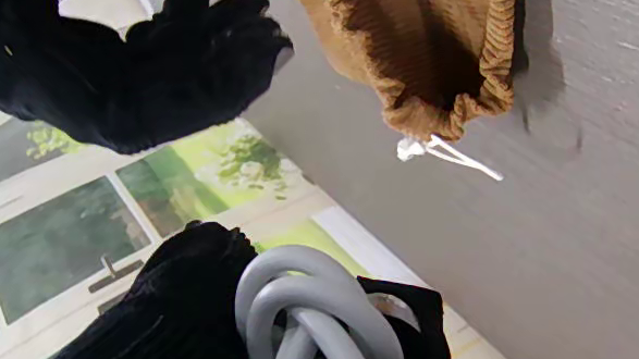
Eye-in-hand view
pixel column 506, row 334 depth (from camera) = 50.6 centimetres.
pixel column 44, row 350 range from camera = 61.8 centimetres.
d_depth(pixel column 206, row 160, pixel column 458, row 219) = 34.4 centimetres.
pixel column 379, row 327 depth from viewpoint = 7.9 centimetres.
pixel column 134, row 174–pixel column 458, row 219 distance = 49.6 centimetres.
